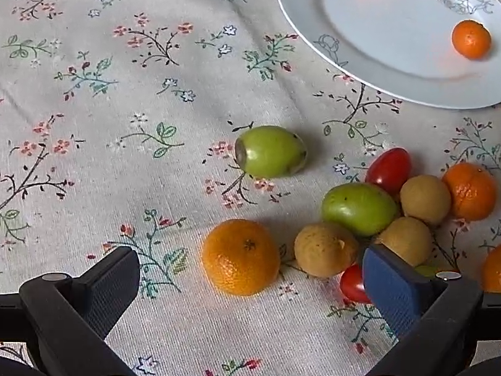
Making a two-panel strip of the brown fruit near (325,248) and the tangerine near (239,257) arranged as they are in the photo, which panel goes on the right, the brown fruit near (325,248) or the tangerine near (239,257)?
the brown fruit
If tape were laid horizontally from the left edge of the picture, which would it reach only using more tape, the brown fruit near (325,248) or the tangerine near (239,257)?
the brown fruit
